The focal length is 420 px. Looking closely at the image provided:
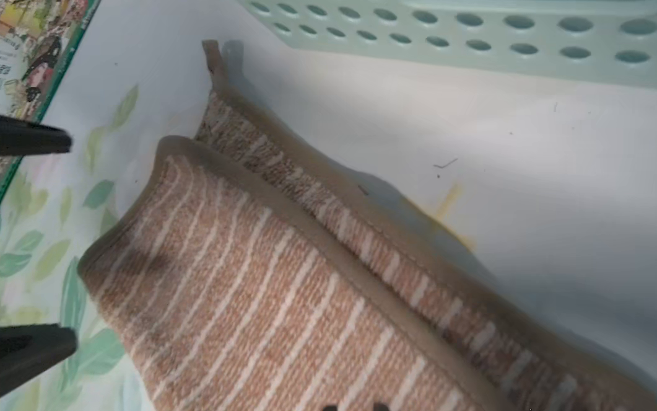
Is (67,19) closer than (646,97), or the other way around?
(646,97)

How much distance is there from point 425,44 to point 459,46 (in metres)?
0.014

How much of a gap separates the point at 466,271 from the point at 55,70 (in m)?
0.322

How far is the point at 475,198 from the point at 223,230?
11.0 cm

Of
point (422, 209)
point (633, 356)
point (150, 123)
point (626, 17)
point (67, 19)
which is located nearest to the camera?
point (626, 17)

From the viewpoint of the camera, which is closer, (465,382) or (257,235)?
(465,382)

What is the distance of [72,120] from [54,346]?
186 mm

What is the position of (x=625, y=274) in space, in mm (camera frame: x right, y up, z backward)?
(90, -19, -124)

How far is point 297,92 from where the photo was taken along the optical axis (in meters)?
0.199

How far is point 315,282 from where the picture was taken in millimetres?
166

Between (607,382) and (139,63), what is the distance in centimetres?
28.3

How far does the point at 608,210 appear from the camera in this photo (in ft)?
0.425

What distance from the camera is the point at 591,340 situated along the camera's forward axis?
0.126m

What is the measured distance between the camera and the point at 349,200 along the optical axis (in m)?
0.169

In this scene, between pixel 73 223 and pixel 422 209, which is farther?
pixel 73 223

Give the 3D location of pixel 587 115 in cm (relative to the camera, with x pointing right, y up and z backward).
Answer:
(8.8, 2.9, -13.7)

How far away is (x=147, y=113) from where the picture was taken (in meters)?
0.253

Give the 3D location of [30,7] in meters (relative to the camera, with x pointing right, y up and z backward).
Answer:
(-0.254, 0.158, -0.355)

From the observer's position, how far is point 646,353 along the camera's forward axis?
11.9cm

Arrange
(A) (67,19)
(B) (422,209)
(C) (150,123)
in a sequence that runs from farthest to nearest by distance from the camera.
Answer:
(A) (67,19)
(C) (150,123)
(B) (422,209)

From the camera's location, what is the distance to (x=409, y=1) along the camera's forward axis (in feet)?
0.405

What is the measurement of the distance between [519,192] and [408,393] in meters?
0.074

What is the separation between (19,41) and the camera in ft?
1.146
